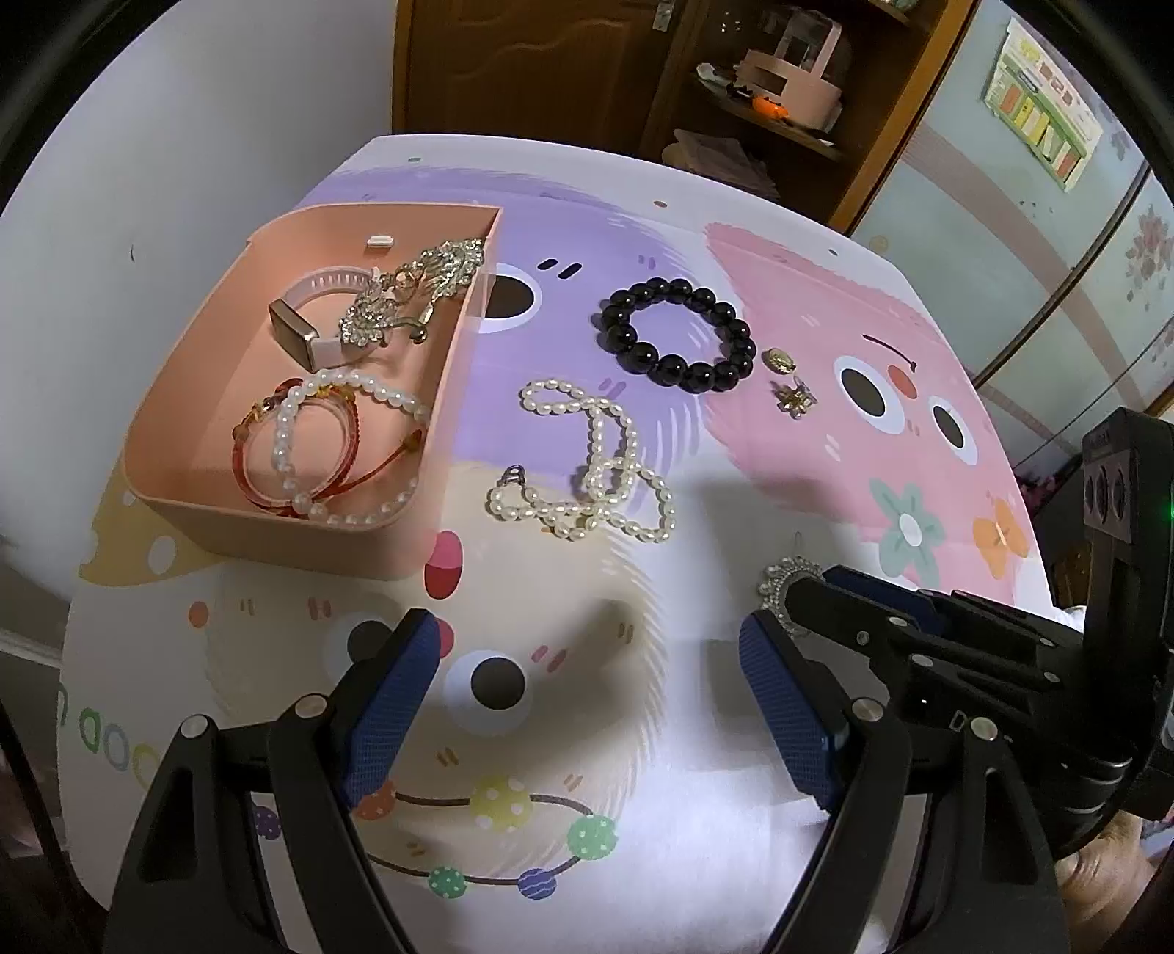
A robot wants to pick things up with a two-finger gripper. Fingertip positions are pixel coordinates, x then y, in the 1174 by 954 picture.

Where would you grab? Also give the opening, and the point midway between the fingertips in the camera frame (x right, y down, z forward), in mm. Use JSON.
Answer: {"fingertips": [[657, 412], [674, 343]], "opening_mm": 53, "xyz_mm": [41, -62, 216]}

